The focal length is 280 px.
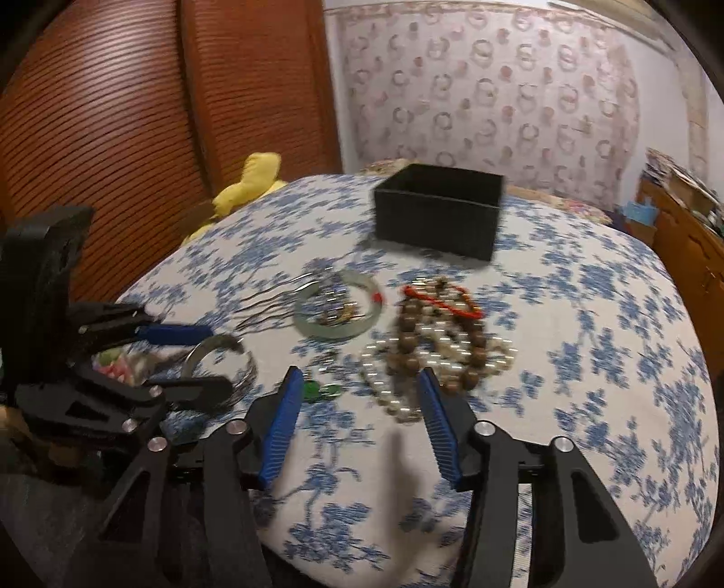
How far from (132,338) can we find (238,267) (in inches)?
5.93

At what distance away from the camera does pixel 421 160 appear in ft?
6.522

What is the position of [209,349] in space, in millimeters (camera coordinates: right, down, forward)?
(-119, 35, 195)

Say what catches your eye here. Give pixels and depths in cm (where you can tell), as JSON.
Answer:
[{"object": "wooden louvred door", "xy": [113, 113]}, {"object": "cuff", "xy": [217, 362], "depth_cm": 18.8}, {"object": "beads", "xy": [435, 344], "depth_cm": 17.4}]

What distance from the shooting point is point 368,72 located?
163.9cm

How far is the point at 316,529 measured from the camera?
0.101m

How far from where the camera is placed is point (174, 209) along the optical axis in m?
0.724

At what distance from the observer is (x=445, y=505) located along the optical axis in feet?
0.346

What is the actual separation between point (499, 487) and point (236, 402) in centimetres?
15.9

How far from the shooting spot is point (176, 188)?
703 mm

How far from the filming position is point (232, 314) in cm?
22.8

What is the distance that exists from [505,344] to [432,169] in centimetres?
25.8

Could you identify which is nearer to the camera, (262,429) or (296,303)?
(262,429)

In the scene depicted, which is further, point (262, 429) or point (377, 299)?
point (377, 299)

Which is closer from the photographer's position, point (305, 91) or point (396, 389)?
point (396, 389)

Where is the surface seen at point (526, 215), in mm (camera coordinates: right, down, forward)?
(232, -125, 326)

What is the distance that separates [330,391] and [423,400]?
7.3 centimetres

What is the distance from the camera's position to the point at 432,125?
5.769 ft
